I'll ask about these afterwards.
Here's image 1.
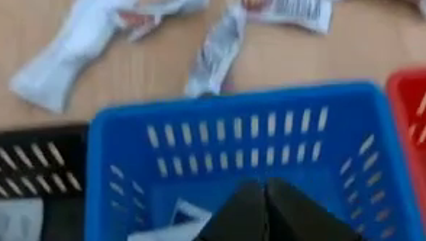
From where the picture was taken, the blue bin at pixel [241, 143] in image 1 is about 0.200 meters away.
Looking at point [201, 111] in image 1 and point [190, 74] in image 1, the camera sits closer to point [201, 111] in image 1.
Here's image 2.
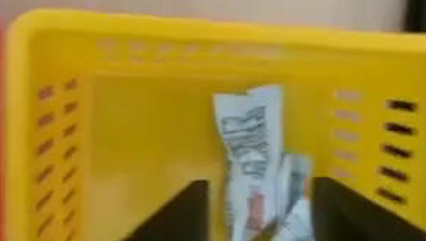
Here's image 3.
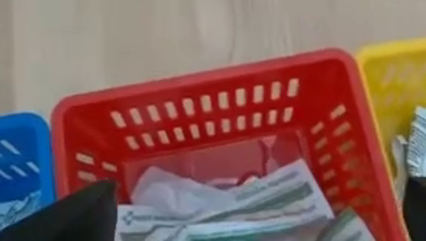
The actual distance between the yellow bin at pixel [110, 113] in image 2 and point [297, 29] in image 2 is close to 0.075 meters.
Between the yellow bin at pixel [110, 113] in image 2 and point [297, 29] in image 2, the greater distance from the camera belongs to the yellow bin at pixel [110, 113] in image 2.
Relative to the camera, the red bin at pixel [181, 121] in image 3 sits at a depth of 0.196 meters.
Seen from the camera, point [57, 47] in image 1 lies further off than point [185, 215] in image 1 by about 0.047 meters.
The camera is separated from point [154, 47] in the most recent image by 0.236 meters.
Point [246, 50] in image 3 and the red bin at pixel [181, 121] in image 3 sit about 0.061 meters from each other.
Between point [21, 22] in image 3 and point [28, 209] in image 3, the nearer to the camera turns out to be point [28, 209] in image 3.
